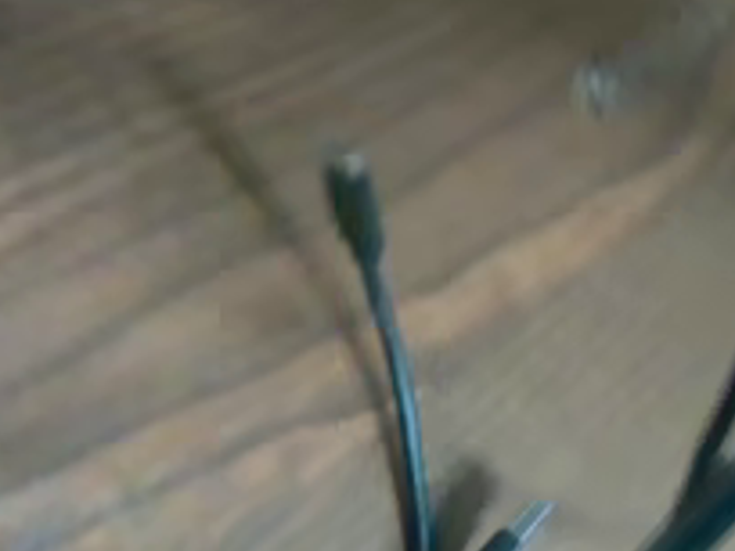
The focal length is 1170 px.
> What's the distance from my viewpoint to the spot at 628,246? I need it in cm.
35.7 centimetres
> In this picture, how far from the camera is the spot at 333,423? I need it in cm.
29.6 centimetres
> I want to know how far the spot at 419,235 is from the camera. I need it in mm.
320 millimetres
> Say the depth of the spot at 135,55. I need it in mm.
293 millimetres
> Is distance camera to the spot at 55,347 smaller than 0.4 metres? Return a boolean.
true
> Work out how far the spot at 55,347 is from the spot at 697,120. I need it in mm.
217 millimetres
